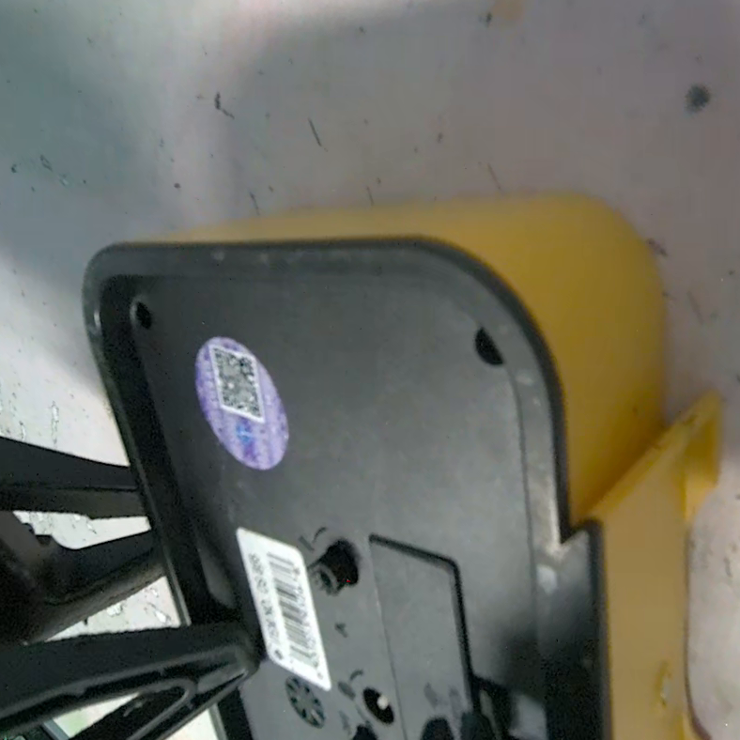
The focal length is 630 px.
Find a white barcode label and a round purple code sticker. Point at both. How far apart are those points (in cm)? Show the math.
White barcode label: pixel (275, 562), depth ≈ 11.0 cm
Round purple code sticker: pixel (238, 393), depth ≈ 10.3 cm
Difference across the image ≈ 2.8 cm
Depth difference = 11.0 - 10.3 = 0.7 cm
Total distance = sqrt(difference across the image^2 + depth difference^2) = sqrt(2.8^2 + 0.7^2) = 2.9 cm
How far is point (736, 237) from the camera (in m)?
0.092
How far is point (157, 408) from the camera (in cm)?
11.5
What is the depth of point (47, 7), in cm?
16.5
